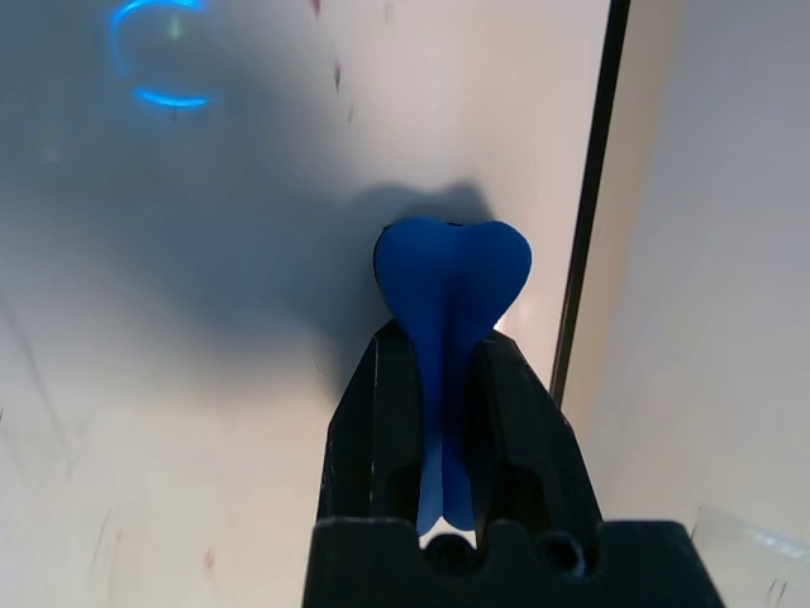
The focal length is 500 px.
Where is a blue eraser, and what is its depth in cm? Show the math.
Position in the image: (454, 271)
Endpoints: (452, 224), (452, 522)
Size in the image = 522 - 224 = 298 px
True size ≈ 6.7 cm
Depth = focal length × true size / size in the image = 500 × 6.7 / 298 = 11.2 cm
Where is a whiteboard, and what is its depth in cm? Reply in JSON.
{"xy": [191, 318], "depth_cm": 10.9}
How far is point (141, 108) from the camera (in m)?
0.089
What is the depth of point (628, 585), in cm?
5.8
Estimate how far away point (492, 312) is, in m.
0.109
